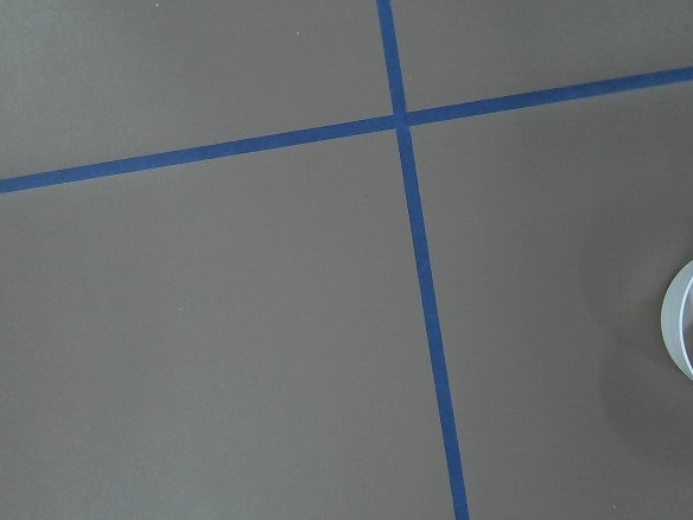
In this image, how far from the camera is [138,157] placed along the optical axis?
39.8 cm

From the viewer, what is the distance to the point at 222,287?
15.56 inches

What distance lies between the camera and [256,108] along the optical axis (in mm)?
395

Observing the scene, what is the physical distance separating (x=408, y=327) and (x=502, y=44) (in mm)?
209

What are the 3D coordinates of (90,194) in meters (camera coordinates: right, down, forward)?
(-0.186, -0.048, 0.399)

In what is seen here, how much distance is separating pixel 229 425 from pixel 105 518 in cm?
11.5

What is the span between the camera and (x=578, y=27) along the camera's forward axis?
388 mm

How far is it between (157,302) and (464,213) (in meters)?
0.229

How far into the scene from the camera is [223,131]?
396 mm

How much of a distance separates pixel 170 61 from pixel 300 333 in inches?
8.54

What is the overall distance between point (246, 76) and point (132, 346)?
21.1 centimetres

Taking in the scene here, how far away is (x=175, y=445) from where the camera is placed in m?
0.396

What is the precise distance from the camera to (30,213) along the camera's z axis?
40.0cm

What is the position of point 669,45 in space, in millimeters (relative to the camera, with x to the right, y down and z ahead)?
(224, -148, 385)

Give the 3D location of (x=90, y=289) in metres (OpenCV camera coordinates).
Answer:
(-0.186, 0.021, 0.399)

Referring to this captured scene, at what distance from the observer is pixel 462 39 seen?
1.281 ft

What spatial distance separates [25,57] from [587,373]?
18.24 inches

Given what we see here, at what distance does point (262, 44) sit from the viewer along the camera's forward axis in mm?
395
